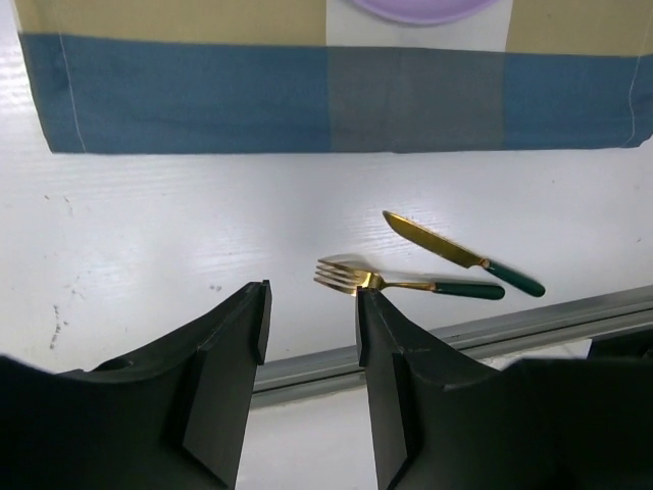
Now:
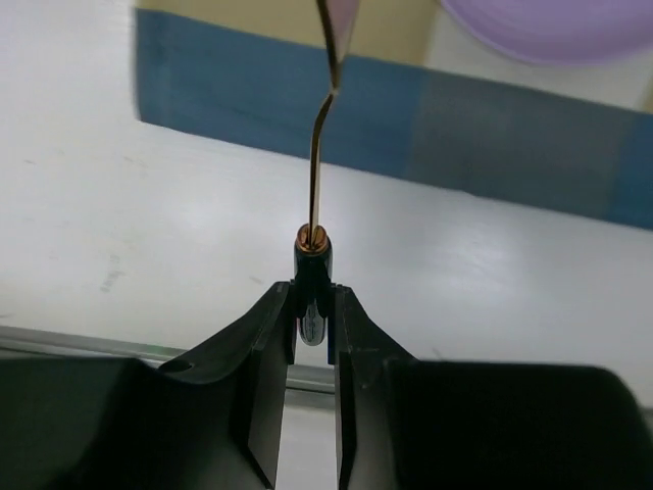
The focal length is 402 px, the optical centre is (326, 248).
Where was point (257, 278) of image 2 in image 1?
[216, 285]
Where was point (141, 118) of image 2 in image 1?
[52, 150]
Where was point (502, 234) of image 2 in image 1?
[427, 183]
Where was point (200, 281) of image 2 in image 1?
[154, 305]
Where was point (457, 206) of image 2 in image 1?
[383, 168]
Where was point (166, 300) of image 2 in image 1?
[123, 336]
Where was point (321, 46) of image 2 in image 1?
[225, 42]
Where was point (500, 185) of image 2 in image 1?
[415, 139]
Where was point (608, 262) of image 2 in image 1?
[516, 187]
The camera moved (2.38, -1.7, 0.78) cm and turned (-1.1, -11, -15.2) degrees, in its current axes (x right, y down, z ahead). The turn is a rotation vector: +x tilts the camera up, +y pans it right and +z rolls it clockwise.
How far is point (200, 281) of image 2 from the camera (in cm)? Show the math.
In image 1: (154, 305)
Lens distortion: small
With the camera's turn undone = (154, 305) rotated by (1.1, 11, 15.2) degrees = (232, 260)
Shift in x = 232 - 200 = 32 px
Pixels from centre = 232 - 326 = -94 px
Depth = (focal length · move right - pixels from centre · move ahead) / shift = (402 · 2.38 - (-94) · 0.78) / 32 = (956.76 - (-73.32)) / 32 = 1030.08 / 32 = 32.2 cm
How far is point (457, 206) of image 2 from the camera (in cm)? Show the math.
In image 1: (383, 168)
Lens distortion: small
With the camera's turn undone = (383, 168) rotated by (1.1, 11, 15.2) degrees = (486, 185)
Shift in x = 486 - 457 = 29 px
Pixels from centre = 486 - 326 = 160 px
Depth = (focal length · move right - pixels from centre · move ahead) / shift = (402 · 2.38 - 160 · 0.78) / 29 = (956.76 - 124.8) / 29 = 831.96 / 29 = 28.7 cm
